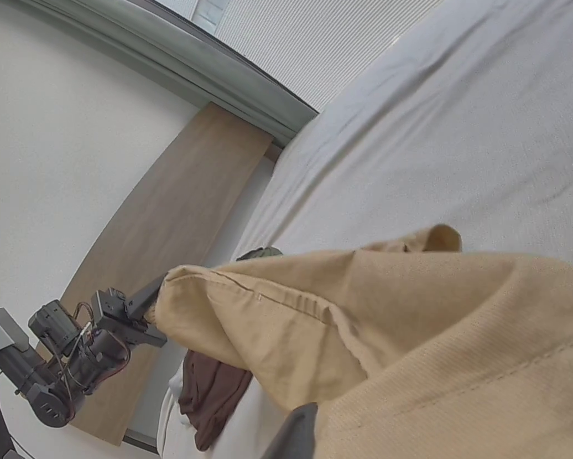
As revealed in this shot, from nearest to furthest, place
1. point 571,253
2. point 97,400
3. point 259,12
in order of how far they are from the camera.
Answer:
point 571,253 < point 97,400 < point 259,12

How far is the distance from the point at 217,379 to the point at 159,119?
1.305 meters

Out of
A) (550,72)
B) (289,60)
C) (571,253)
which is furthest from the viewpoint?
(289,60)

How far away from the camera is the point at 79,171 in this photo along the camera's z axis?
108.5 centimetres

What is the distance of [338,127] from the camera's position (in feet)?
2.687

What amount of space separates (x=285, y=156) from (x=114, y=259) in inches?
34.02

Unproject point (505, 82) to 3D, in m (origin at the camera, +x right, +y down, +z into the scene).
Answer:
(0.256, -0.184, 0.267)

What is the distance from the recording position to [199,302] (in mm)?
309

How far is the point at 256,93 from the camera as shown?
4.289 ft

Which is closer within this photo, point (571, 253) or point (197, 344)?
point (571, 253)

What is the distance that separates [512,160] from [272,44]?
1320 mm

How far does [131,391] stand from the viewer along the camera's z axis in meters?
0.822

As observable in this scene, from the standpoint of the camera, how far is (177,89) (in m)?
1.427

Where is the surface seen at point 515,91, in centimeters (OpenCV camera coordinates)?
(24.8, -16.1, 24.4)

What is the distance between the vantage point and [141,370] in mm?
864

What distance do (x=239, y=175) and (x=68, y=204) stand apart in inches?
29.38

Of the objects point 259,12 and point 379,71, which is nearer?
point 379,71

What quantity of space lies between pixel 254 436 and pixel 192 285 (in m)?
0.224

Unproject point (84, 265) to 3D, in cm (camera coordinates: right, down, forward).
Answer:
(-73.5, 11.5, 92.8)

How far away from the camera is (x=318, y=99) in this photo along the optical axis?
4.484 ft

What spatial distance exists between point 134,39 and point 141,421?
5.372ft

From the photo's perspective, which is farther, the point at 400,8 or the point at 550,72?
the point at 400,8

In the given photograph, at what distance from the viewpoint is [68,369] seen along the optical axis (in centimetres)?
30.7
